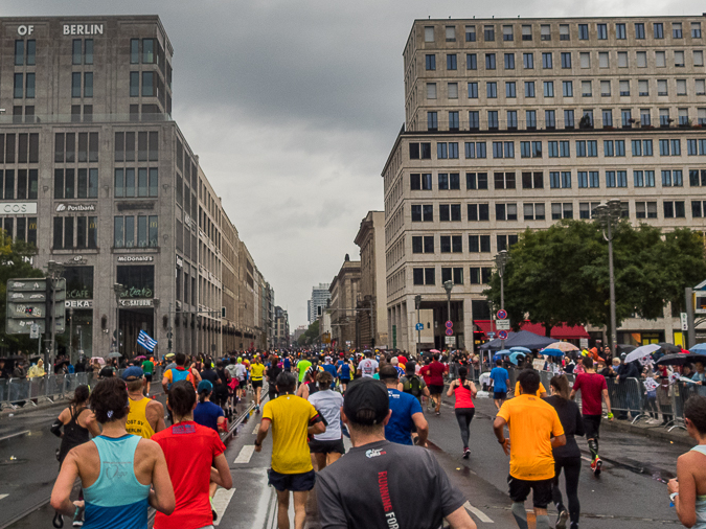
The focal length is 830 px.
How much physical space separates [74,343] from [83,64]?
24.0 metres

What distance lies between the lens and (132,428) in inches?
333

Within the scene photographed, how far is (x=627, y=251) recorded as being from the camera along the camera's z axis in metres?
51.0

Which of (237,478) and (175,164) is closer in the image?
(237,478)

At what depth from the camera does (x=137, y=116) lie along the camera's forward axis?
229 feet

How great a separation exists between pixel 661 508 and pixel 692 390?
9.52m

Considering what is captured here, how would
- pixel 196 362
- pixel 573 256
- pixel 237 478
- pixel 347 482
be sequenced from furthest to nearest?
pixel 573 256 > pixel 196 362 > pixel 237 478 > pixel 347 482

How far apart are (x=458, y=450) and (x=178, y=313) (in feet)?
178

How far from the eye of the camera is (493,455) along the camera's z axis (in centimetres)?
1691

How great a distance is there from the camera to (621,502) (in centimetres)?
1184

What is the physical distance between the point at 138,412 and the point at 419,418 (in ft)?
9.48

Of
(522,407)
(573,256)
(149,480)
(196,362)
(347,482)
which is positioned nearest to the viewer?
(347,482)

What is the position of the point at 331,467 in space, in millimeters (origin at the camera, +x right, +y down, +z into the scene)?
(-92, 813, 3393)

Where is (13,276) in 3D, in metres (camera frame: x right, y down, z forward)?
(-18.40, 0.65, 44.39)

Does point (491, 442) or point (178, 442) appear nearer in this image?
point (178, 442)

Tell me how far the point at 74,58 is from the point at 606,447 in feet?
208

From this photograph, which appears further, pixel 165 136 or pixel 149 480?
pixel 165 136

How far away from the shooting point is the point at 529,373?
312 inches

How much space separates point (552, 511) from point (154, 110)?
66006mm

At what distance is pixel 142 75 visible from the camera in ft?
232

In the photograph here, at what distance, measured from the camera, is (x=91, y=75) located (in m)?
70.3

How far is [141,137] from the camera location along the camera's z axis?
6810 cm

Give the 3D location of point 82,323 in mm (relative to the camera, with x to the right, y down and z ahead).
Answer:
(-21462, 4656, 65370)
